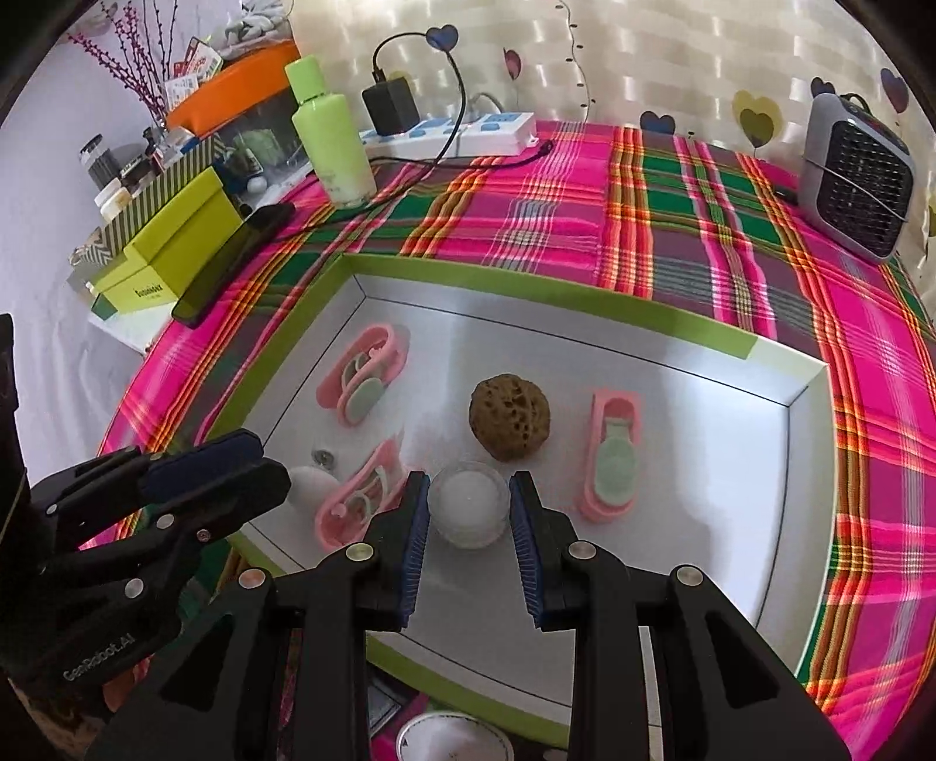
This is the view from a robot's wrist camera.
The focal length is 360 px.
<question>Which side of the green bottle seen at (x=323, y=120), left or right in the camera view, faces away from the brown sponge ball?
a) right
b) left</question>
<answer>b</answer>
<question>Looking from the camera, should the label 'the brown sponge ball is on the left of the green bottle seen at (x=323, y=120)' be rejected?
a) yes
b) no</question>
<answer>a</answer>
